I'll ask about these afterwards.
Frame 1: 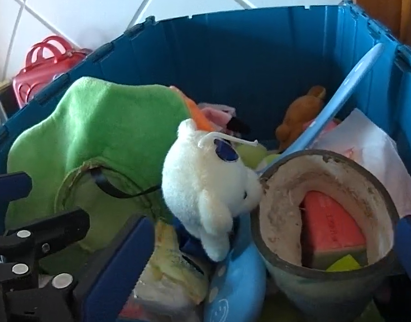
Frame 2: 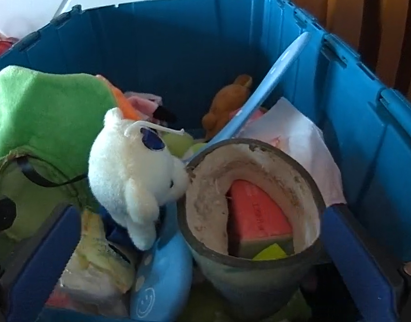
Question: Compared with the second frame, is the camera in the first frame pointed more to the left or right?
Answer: left

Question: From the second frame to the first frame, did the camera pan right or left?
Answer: left

